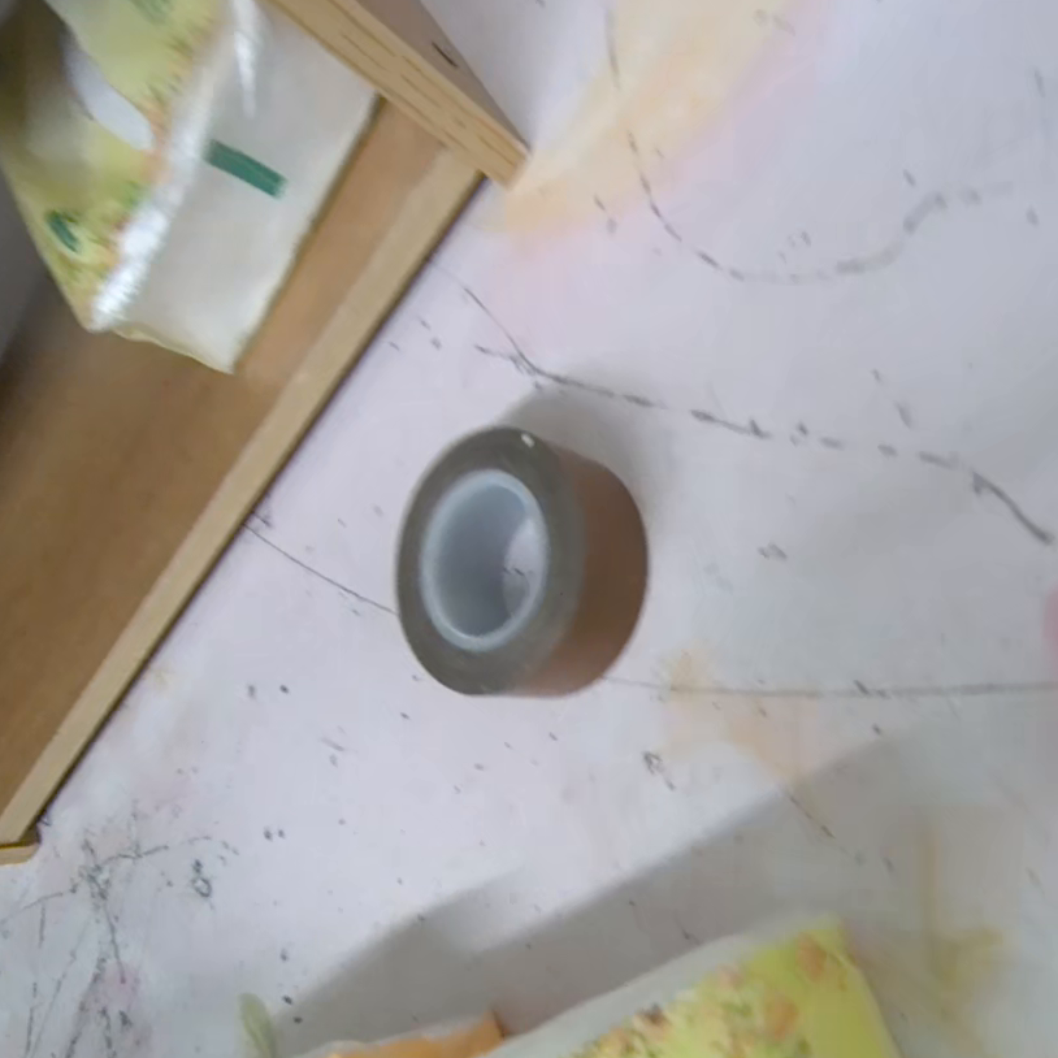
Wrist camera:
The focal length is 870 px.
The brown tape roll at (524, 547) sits 7.6 in from the camera.
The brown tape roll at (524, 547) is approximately 2.4 in in width.
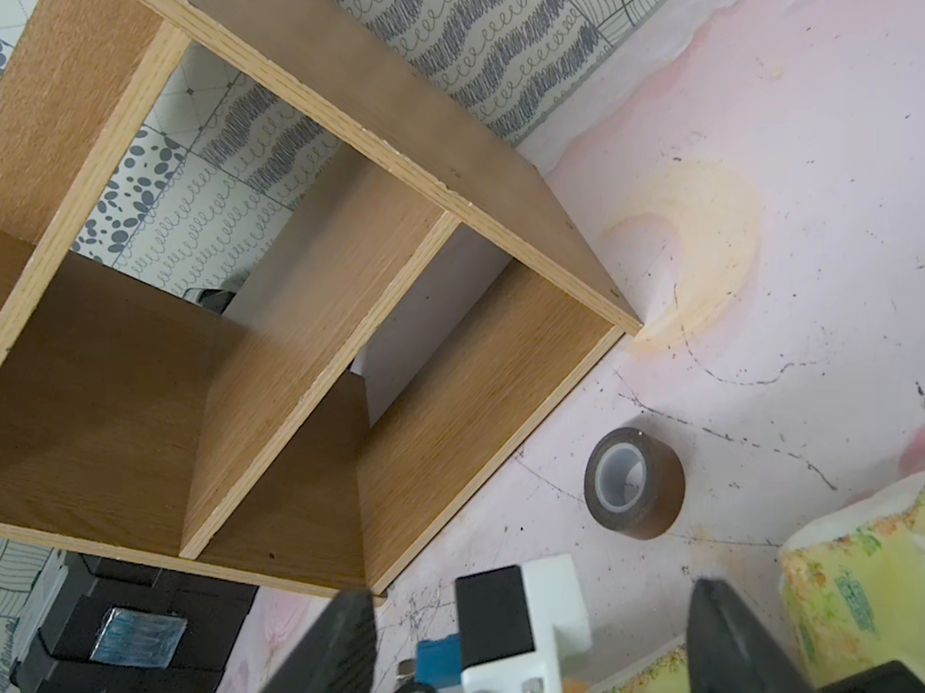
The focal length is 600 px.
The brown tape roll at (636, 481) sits 13.6 in from the camera.
